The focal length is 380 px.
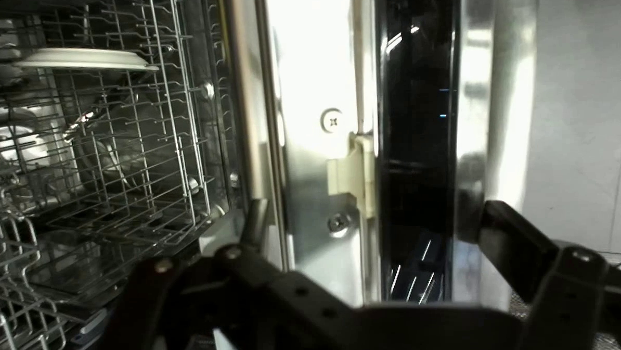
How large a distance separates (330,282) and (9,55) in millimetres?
920

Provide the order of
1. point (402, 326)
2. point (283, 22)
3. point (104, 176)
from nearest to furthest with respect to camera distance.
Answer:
point (402, 326) → point (283, 22) → point (104, 176)

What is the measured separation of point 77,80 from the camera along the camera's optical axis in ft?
2.636

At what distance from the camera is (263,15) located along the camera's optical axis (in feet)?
0.457

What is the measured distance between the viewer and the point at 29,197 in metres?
0.866

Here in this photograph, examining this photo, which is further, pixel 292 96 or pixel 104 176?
pixel 104 176

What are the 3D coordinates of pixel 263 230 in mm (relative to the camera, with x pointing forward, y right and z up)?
(130, -16, -19)

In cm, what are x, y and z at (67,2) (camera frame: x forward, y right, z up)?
(69.6, -44.9, 31.8)

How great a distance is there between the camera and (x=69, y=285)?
2.885 ft

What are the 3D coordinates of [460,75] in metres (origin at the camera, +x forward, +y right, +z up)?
(0.146, 0.057, 0.038)

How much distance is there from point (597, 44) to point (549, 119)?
0.148 m

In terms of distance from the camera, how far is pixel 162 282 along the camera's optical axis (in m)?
0.098

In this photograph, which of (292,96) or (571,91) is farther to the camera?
(571,91)

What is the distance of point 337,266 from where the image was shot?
0.550 feet

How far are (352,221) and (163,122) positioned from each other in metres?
0.687

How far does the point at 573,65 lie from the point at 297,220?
2.561ft

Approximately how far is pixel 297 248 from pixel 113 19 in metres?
0.737

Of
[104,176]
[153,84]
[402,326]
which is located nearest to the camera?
[402,326]

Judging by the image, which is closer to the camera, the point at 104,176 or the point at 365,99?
the point at 365,99

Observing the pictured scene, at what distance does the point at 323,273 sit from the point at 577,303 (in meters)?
0.097

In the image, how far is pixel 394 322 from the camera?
88 millimetres

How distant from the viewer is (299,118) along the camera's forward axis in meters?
0.150

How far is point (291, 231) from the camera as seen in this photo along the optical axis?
6.33 inches
